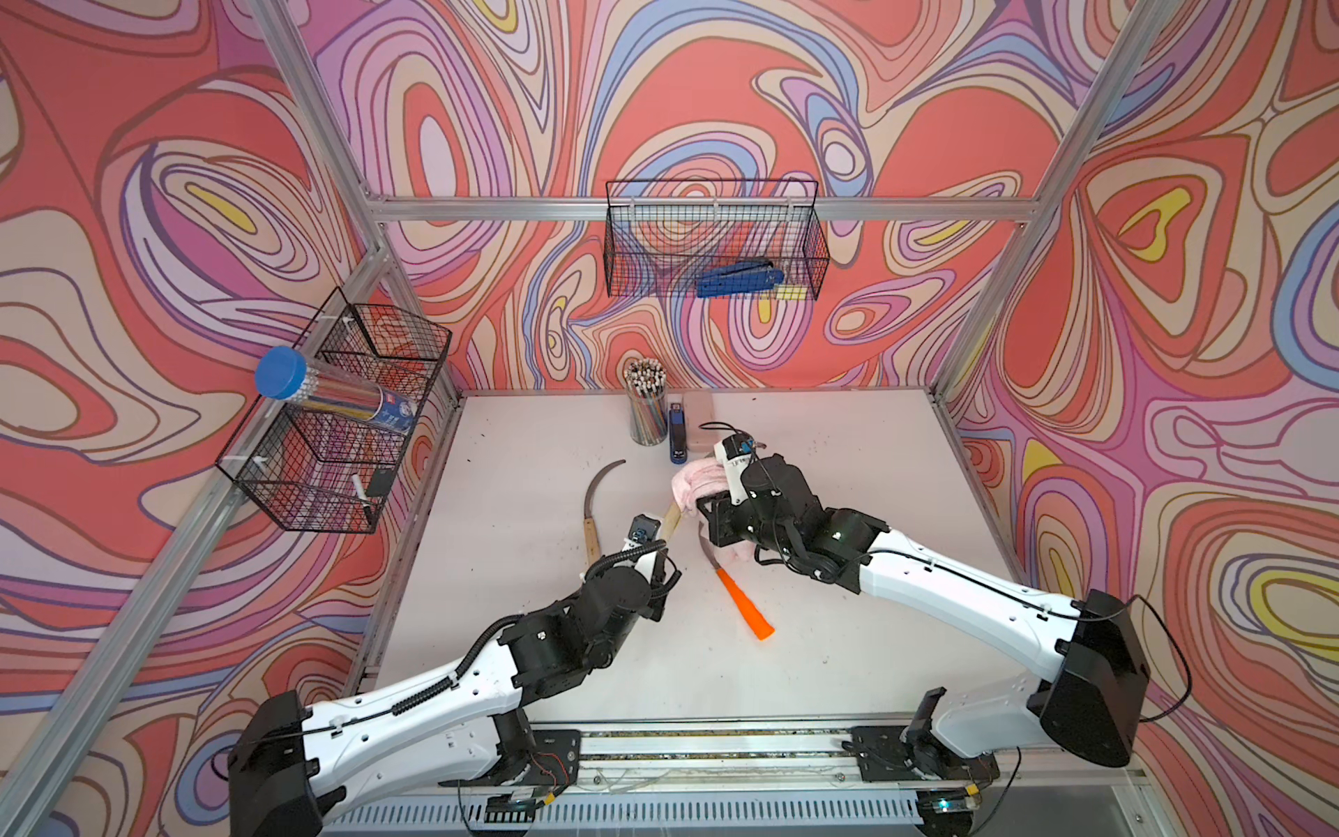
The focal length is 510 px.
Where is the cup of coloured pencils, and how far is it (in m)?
(648, 413), 1.051 m
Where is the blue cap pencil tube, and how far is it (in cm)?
(397, 411), 77.5 cm
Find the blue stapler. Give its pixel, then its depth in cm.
(677, 417), 114.0 cm
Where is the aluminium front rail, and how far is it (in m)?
(564, 757), 0.743 m
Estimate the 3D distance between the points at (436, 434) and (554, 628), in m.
0.80
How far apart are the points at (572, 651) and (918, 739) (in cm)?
47.4
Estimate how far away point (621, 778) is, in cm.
73.9
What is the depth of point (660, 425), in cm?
109.6
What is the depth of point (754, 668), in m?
0.84
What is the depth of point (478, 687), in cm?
49.9
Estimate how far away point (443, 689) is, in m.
0.48
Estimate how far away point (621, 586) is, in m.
0.56
